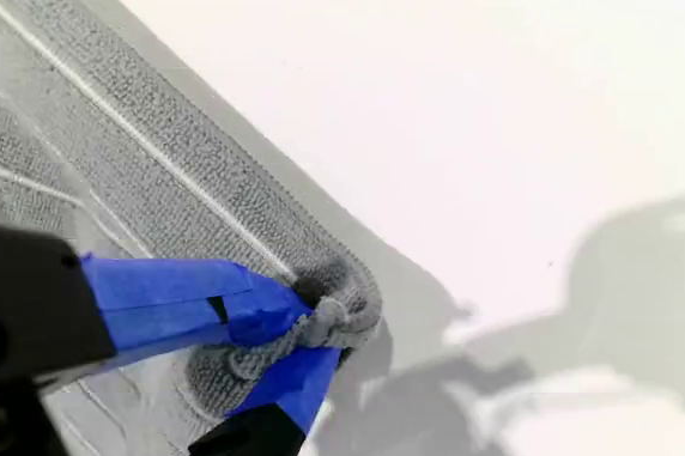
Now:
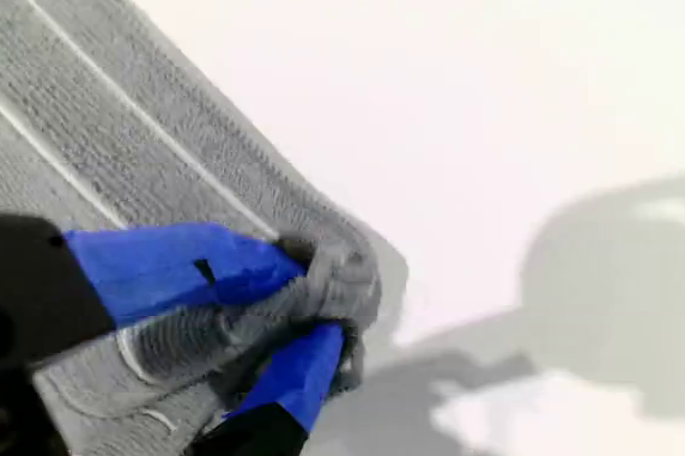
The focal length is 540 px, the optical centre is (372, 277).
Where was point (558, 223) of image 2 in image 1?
[445, 367]
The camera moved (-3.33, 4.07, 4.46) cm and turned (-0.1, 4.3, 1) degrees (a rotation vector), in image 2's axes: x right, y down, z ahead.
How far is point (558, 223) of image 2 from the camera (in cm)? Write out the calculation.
Match in image 1: (445, 367)
Lens distortion: small
Corrected for the turn = (445, 367) rotated by (0.1, -4.3, -1) degrees = (406, 364)
Shift in x = 406 - 558 = -152 px
Pixels from centre = 406 - 372 = 34 px
Depth = (focal length * move right - pixels from centre * move ahead) / shift = (540 * (-3.33) - 34 * 4.46) / (-152) = (-1798.2 - 151.64) / (-152) = -1949.84 / (-152) = 12.8 cm
